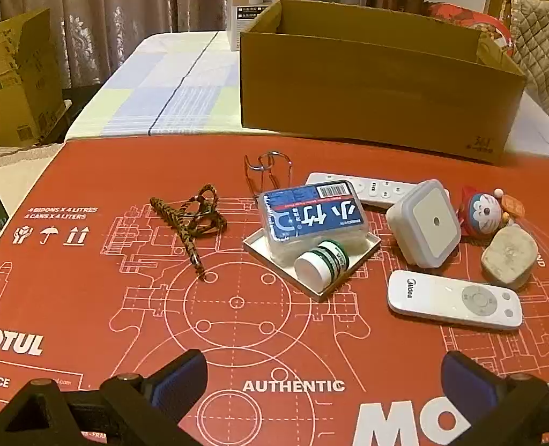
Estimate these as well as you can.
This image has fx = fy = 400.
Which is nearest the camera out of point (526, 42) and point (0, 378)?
Point (0, 378)
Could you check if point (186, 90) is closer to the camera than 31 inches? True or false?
True
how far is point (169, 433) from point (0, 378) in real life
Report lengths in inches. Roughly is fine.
11 inches
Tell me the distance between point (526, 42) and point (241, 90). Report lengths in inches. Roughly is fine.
28 inches
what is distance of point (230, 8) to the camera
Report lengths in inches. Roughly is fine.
26 inches
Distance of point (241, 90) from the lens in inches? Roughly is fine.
18 inches
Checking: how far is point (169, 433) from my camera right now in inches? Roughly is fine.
3 inches
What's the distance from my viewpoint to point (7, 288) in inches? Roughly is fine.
12 inches
